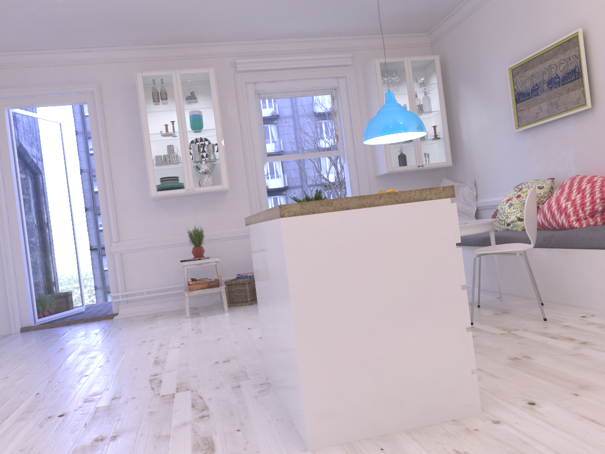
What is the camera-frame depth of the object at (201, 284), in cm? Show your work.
Edges: (187, 285), (219, 281)
Real size across the view ≈ 31.3 cm
Size in pixels = √((219 - 187)² + (285 - 281)²) = 32 px
Focal length ≈ 520 px
Distance from the camera = focal length · real size / size in pixels = 520 · 31.3 / 32 = 508.6 cm
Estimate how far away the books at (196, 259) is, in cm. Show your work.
Edges: (180, 261), (209, 257)
Real size across the view ≈ 31.2 cm
Size in pixels = √((209 - 180)² + (261 - 257)²) = 29 px
Distance from the camera = focal length · real size / size in pixels = 520 · 31.2 / 29 = 559.4 cm
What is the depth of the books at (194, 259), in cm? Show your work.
Edges: (180, 261), (209, 257)
Real size across the view ≈ 31.2 cm
Size in pixels = √((209 - 180)² + (261 - 257)²) = 29 px
Distance from the camera = focal length · real size / size in pixels = 520 · 31.2 / 29 = 559.4 cm
